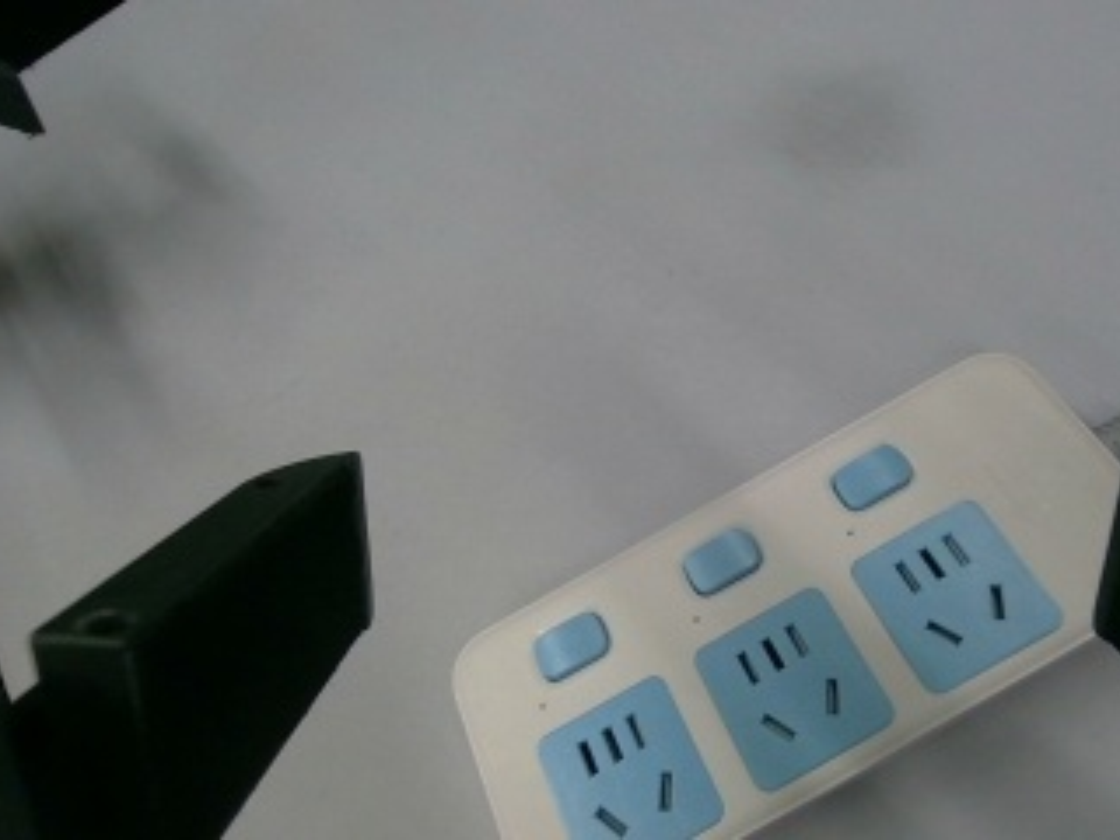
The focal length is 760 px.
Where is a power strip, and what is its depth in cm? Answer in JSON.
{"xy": [869, 589], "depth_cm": 17.5}
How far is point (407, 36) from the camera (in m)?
0.367
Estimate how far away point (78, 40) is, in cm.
44.7
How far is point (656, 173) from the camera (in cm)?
28.8
